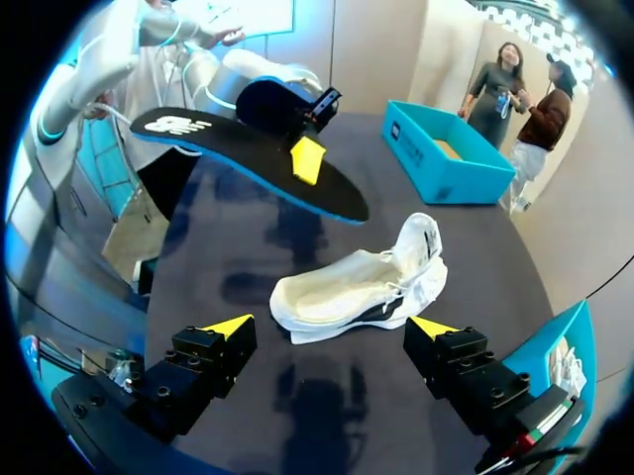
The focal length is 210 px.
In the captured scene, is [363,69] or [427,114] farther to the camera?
[363,69]

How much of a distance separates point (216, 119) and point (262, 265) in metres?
0.27

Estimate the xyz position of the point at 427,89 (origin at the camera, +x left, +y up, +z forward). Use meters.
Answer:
(-0.778, 1.243, 1.207)

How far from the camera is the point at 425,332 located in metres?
0.08

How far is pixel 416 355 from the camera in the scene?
0.274 feet

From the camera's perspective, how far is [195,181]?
49.6 cm

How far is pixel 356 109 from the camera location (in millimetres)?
1579

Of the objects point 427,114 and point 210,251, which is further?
point 427,114

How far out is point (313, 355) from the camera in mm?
283

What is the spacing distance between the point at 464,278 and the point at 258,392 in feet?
1.42

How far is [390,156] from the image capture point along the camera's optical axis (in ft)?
1.93

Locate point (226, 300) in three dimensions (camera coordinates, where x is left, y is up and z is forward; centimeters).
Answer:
(18.2, -9.9, 32.2)

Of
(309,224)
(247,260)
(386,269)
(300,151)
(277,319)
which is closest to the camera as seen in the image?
(300,151)

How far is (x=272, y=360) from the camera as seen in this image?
0.27 m

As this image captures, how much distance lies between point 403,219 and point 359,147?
0.30 m

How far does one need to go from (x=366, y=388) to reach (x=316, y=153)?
12.42 inches

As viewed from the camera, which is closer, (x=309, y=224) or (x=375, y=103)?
(x=309, y=224)

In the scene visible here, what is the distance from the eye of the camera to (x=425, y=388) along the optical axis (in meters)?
0.25

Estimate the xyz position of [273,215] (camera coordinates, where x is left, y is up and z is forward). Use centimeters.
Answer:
(12.1, 6.1, 43.1)

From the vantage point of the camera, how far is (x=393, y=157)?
0.58m

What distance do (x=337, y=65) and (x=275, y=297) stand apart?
6.114ft

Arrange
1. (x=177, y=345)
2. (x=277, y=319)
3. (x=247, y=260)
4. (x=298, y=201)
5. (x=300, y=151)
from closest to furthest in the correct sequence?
1. (x=177, y=345)
2. (x=298, y=201)
3. (x=300, y=151)
4. (x=277, y=319)
5. (x=247, y=260)

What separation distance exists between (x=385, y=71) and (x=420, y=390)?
1864mm
